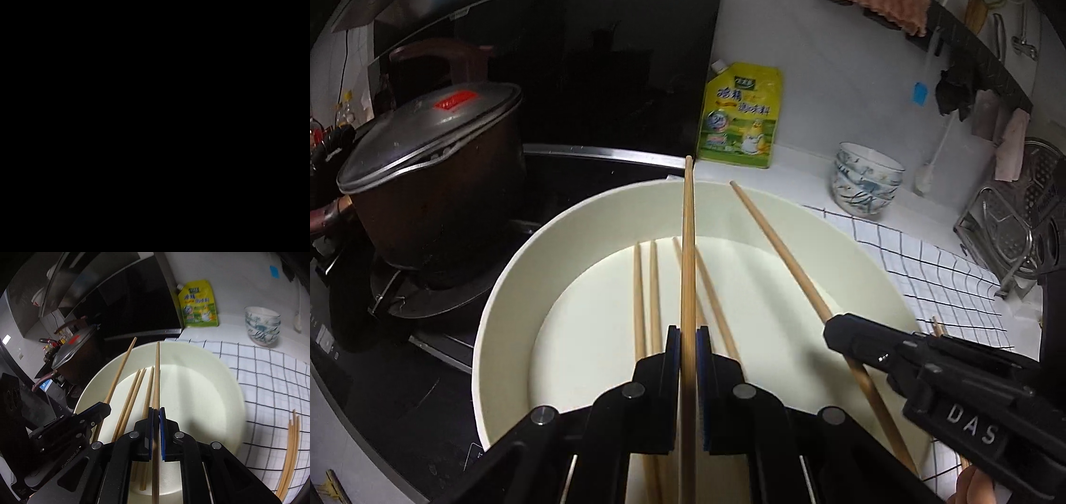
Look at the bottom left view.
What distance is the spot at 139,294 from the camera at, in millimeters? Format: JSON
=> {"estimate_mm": 333}
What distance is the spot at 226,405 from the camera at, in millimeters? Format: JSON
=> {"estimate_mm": 158}
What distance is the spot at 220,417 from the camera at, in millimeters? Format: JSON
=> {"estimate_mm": 161}
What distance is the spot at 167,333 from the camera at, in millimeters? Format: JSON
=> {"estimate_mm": 420}
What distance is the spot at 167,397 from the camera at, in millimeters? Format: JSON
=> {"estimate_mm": 219}
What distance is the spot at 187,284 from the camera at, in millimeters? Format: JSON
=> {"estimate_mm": 292}
